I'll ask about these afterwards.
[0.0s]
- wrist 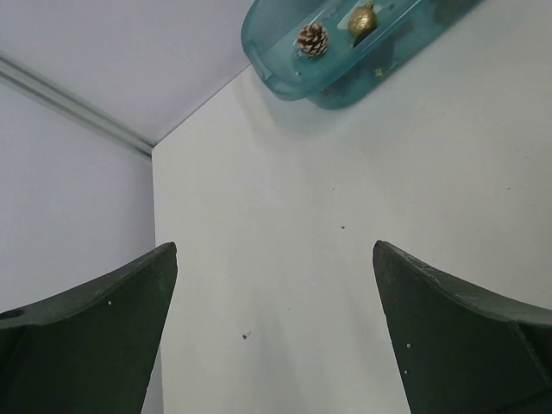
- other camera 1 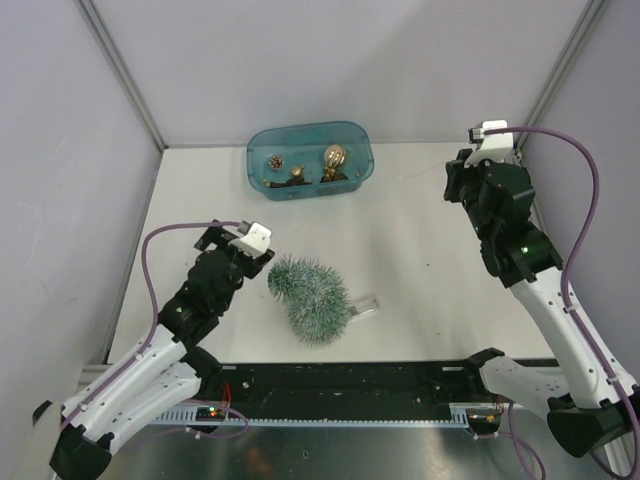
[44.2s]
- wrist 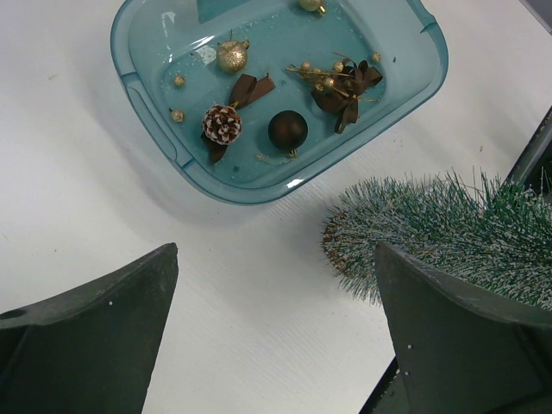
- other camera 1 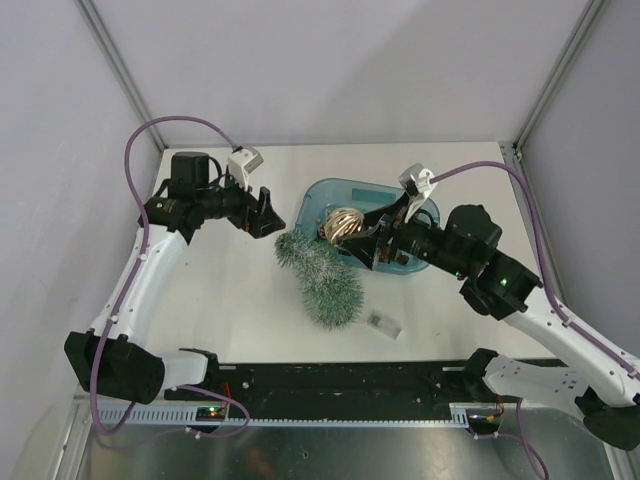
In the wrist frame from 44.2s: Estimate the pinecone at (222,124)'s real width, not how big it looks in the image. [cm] 4.5 centimetres
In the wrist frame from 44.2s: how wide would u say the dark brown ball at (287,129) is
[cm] 4.6 centimetres
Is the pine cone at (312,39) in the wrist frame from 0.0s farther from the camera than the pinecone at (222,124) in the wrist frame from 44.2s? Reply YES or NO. YES
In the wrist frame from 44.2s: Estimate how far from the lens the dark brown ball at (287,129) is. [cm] 38.8 centimetres
